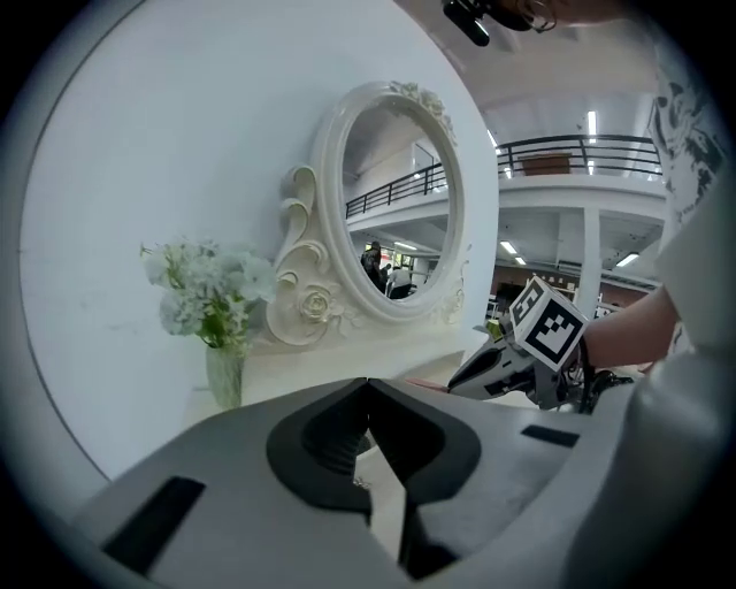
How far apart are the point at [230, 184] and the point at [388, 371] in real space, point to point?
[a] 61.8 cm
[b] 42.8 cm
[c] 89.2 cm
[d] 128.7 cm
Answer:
b
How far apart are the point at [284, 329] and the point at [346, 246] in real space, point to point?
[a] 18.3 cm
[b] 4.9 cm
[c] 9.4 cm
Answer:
a
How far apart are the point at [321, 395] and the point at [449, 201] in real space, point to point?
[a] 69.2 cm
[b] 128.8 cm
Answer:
a
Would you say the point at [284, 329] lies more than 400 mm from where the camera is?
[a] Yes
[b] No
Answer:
b
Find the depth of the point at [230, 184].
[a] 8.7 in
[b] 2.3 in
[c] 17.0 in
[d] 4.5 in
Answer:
a
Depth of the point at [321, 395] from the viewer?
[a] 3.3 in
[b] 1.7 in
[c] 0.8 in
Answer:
a
